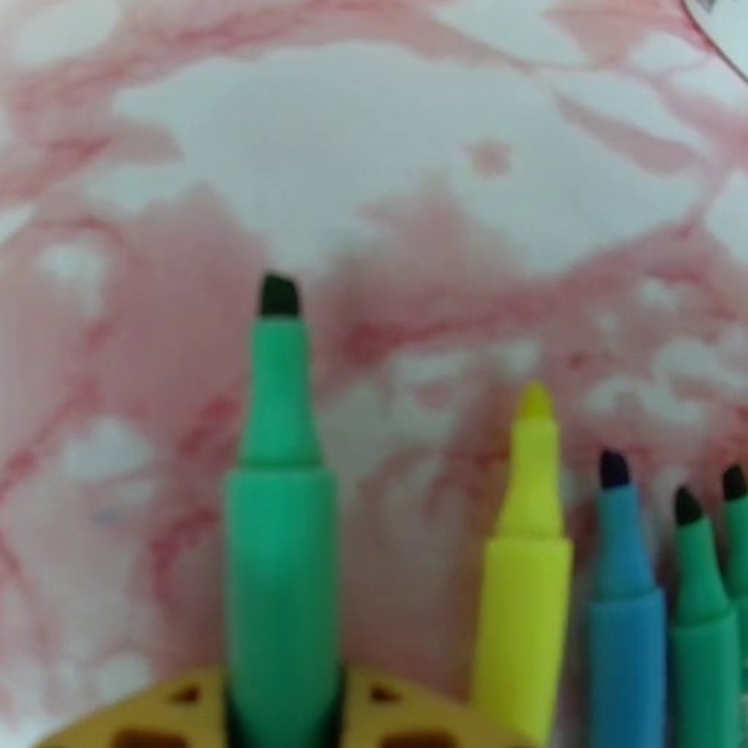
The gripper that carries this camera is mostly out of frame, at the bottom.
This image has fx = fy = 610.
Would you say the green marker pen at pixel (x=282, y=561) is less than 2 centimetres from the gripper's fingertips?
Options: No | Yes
No
